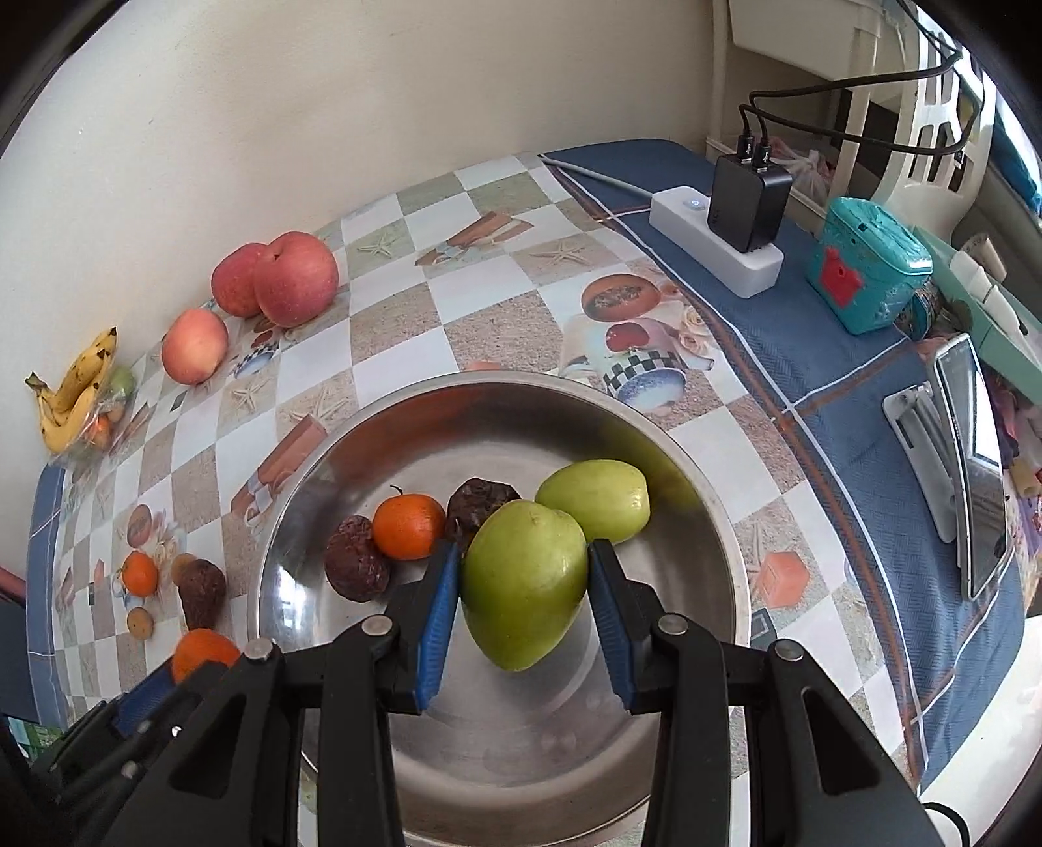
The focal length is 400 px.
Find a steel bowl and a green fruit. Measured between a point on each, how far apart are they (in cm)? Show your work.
Steel bowl: at (537, 754), depth: about 14.5 cm
Green fruit: at (522, 577), depth: about 10.4 cm
Gap across the image: about 10.7 cm
Depth gap = 14.5 - 10.4 = 4.1 cm
Distance = sqrt(gap across the image^2 + depth gap^2) = sqrt(10.7^2 + 4.1^2) = 11.5 cm
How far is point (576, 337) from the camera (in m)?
0.232
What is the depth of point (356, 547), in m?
0.171
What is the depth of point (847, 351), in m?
0.211
